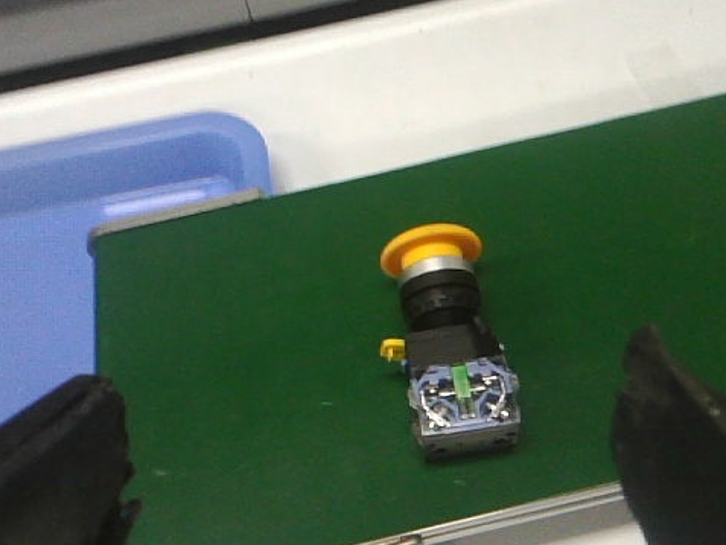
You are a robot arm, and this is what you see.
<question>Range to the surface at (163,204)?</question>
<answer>It's 16.3 inches away.</answer>
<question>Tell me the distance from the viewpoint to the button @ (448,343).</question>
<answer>Roughly 10.2 inches from the viewpoint.</answer>
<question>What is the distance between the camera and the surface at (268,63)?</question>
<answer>Close to 18.3 inches.</answer>
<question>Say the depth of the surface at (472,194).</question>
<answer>The depth is 12.6 inches.</answer>
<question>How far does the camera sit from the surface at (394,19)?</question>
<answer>Looks like 18.7 inches.</answer>
